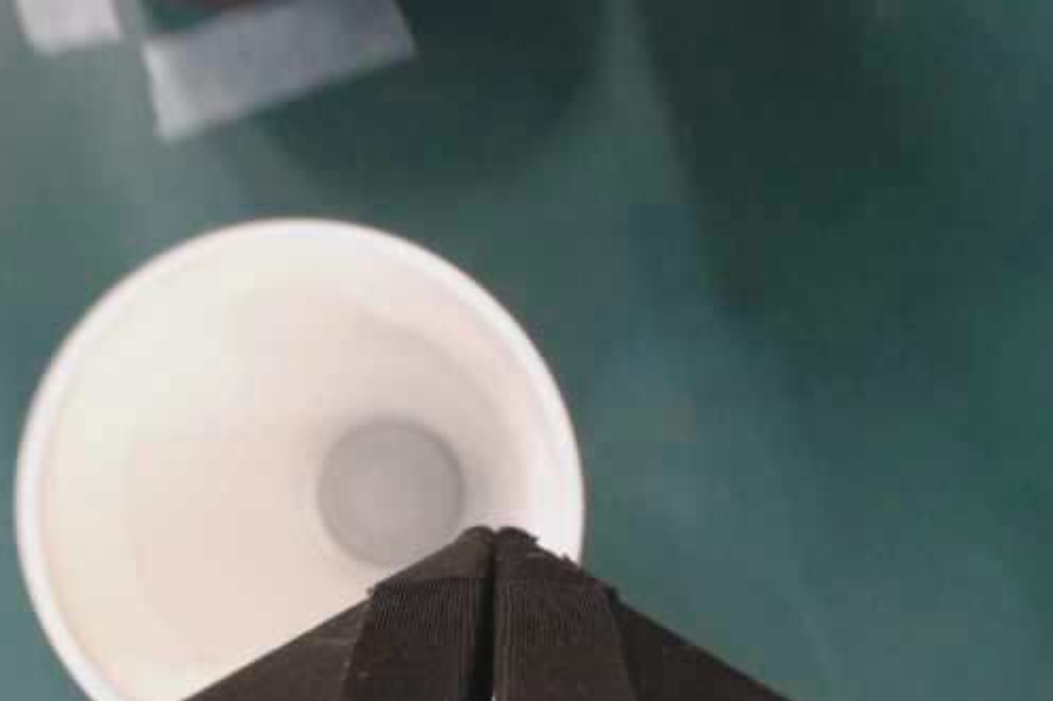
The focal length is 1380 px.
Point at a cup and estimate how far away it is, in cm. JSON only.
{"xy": [298, 455], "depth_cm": 26.0}
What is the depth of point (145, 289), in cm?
19.8
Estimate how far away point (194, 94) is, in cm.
26.9
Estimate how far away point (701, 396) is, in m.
0.265
